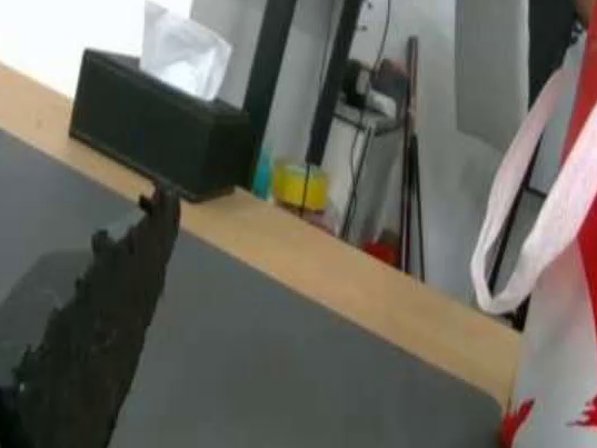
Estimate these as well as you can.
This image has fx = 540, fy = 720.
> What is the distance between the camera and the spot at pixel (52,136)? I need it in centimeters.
75.9 cm
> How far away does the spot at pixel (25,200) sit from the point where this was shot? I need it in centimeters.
56.6 cm
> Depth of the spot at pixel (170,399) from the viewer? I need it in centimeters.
39.2 cm
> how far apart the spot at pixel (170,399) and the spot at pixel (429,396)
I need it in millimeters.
247 mm
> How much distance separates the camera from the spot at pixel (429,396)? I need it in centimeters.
51.1 cm
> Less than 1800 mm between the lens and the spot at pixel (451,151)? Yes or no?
no
